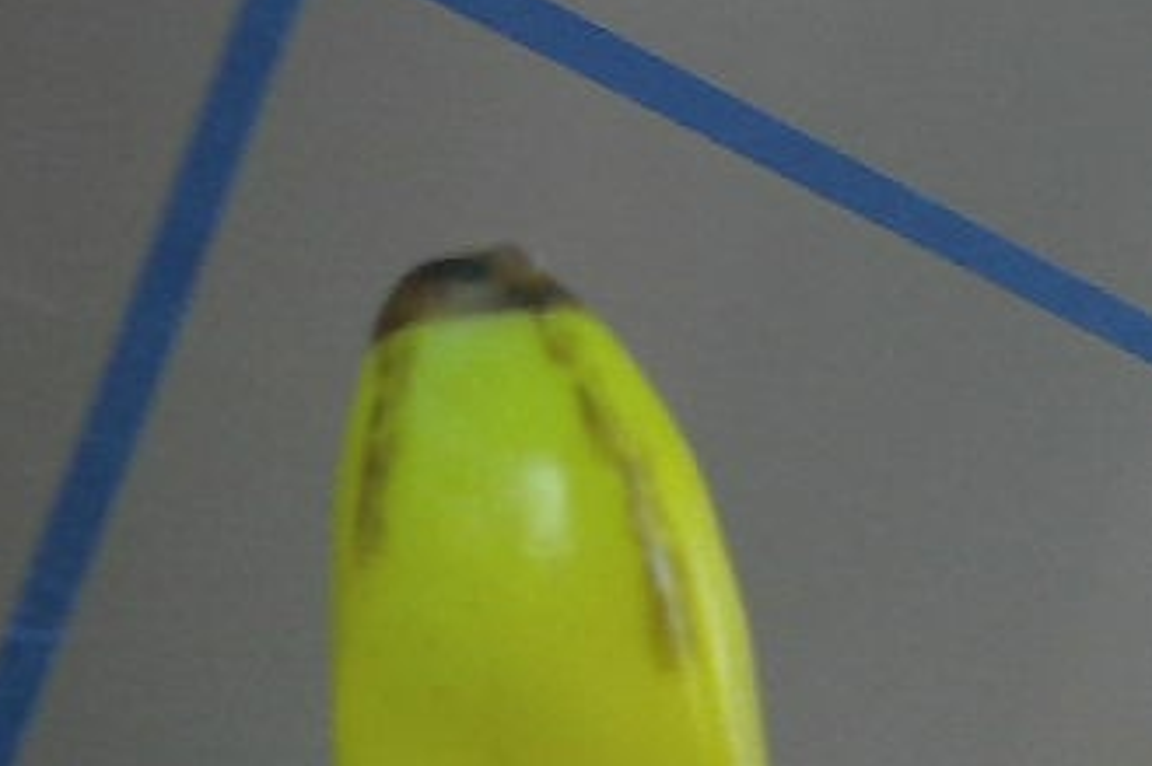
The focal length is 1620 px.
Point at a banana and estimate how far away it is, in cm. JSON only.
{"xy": [547, 704], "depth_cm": 13.3}
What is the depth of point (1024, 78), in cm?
33.5
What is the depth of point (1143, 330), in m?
0.358
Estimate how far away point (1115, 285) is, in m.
0.353
